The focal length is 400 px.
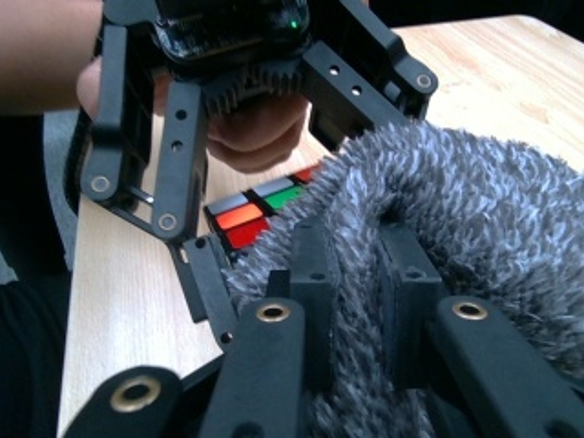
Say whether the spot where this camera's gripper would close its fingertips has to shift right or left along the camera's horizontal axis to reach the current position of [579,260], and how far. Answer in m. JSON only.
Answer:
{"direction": "right", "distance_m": 0.045}

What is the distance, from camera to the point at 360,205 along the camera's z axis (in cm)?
8.9

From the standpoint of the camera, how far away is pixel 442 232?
90 millimetres

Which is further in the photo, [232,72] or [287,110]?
[287,110]

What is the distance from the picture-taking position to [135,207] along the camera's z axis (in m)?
0.13

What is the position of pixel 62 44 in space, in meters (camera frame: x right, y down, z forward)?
(-0.137, -0.104, 0.244)

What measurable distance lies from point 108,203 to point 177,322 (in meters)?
0.13

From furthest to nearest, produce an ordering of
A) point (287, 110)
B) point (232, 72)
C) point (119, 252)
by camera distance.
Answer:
point (119, 252)
point (287, 110)
point (232, 72)

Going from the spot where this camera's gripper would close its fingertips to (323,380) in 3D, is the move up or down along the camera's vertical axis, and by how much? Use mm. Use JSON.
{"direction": "down", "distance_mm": 23}

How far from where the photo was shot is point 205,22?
0.406 feet

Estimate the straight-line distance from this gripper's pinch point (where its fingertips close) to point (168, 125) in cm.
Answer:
6.5

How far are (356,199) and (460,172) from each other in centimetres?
2.6

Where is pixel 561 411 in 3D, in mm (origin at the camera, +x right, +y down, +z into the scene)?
(33, 23, 46)

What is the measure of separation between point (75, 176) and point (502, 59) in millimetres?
465

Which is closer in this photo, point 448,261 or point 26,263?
point 448,261

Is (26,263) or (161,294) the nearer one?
(161,294)

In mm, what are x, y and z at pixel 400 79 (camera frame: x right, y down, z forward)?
(37, -48, 134)

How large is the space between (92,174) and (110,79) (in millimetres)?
29

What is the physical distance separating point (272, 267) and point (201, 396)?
0.04m

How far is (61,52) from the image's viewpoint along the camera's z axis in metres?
0.25

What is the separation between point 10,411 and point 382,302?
25.4cm

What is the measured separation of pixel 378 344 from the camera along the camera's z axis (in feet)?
0.26

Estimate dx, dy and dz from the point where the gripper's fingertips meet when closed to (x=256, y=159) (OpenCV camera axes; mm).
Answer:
(-31, -35, 69)

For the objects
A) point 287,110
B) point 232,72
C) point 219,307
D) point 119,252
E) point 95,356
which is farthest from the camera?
point 119,252

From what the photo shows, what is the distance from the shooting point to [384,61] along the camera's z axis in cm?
13.6

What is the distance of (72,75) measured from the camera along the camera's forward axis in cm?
25.7

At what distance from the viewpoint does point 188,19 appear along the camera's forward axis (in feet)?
0.40
